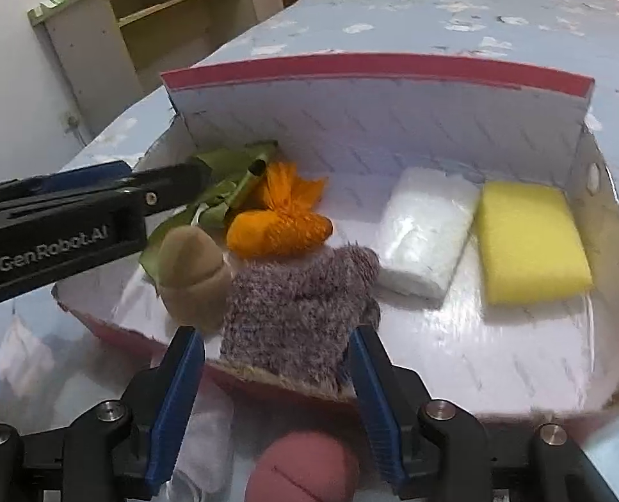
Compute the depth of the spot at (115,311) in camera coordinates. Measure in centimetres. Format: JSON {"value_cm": 22.9}
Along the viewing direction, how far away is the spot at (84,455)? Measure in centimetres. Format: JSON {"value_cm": 6.0}
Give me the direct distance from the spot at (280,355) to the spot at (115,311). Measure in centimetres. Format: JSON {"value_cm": 13.5}
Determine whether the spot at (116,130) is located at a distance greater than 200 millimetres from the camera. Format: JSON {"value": true}
